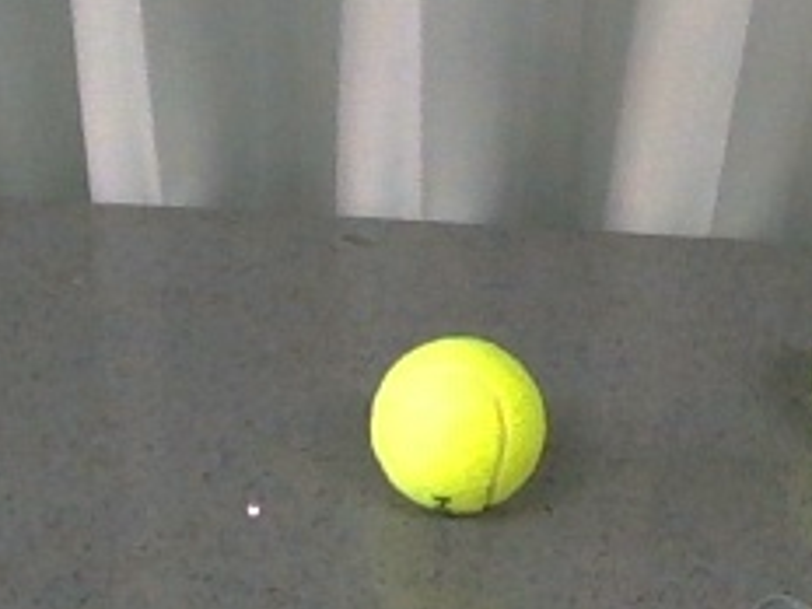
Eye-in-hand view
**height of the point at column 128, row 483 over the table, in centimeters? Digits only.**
0.0

